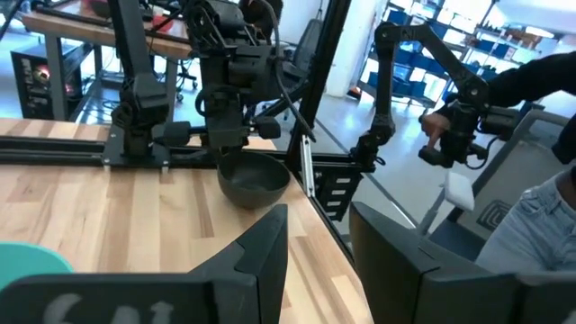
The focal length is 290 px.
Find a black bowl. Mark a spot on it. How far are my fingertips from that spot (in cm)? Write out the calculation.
Where the fingertips would meet: at (318, 216), depth ≈ 11.0 cm
Black bowl: at (254, 180), depth ≈ 64.0 cm
Forward = object depth − fingertip depth = 64.0 − 11.0 = 53.0 cm
Right of the fingertips ≈ -9.1 cm
Down from the fingertips ≈ 1.4 cm
Total distance = √(forward² + right² + down²) = √(53.0² + (-9.1)² + 1.4²) = 53.8 cm
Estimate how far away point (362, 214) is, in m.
0.09
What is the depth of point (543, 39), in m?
4.35
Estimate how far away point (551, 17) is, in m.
4.25
